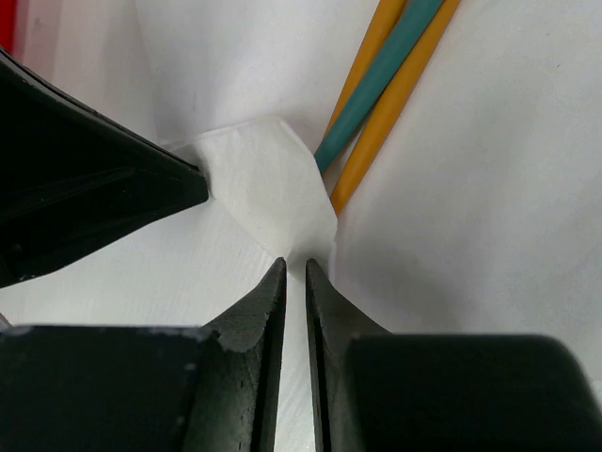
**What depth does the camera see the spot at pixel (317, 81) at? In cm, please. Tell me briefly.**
The spot at pixel (317, 81) is at a depth of 14.2 centimeters.

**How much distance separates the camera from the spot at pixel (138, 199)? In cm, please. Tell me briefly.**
Seen from the camera, the spot at pixel (138, 199) lies at a depth of 14.6 centimeters.

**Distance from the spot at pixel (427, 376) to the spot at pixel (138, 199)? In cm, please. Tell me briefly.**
distance from the spot at pixel (138, 199) to the spot at pixel (427, 376) is roughly 13.9 centimeters

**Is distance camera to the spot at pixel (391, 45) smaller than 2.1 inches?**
No.

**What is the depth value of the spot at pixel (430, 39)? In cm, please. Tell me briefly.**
The distance between the lens and the spot at pixel (430, 39) is 11.8 centimeters.

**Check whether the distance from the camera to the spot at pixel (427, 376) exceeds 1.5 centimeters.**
Yes.

